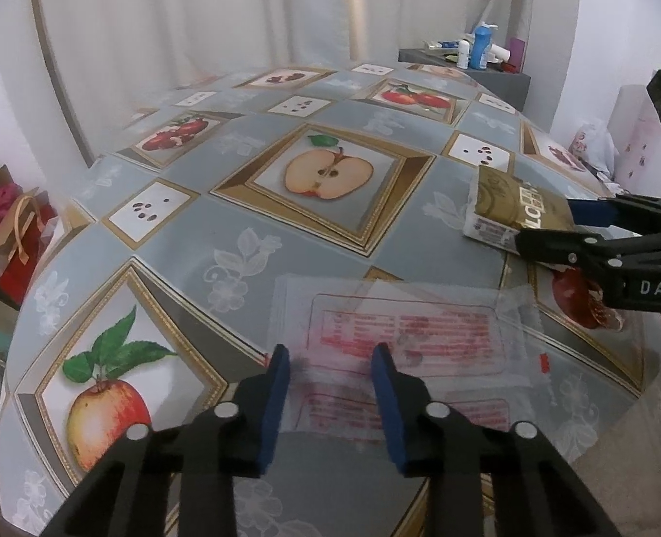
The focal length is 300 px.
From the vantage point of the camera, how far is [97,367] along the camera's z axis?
118mm

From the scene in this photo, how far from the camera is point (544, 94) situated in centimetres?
91.4

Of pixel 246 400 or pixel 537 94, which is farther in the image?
pixel 537 94

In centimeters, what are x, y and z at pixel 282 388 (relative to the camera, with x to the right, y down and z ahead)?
(-1.6, 4.1, 9.5)

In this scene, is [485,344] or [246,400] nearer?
[246,400]

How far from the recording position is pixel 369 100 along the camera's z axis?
0.317 metres

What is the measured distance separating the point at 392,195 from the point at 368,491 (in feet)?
0.574

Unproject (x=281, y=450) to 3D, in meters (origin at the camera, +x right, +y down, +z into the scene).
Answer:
(-0.020, 0.073, 0.103)

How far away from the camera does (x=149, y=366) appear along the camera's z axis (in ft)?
0.405

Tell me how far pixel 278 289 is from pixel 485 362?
0.109m

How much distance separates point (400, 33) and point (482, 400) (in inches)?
48.15

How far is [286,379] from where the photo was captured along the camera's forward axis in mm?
103

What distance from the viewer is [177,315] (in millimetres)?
143

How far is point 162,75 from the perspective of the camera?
31.42 inches

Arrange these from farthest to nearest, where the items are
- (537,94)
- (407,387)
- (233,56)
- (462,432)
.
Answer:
(537,94) > (233,56) > (407,387) > (462,432)

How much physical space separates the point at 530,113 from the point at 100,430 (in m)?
1.617

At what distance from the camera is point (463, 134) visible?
26.3cm

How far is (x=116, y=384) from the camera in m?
0.114

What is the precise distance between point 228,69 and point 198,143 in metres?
0.884

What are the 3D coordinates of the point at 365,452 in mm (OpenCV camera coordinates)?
(14, 72, 102)

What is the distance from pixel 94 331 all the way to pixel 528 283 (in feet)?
0.843

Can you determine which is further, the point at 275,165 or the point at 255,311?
the point at 275,165

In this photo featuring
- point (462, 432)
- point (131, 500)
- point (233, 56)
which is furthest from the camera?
point (233, 56)
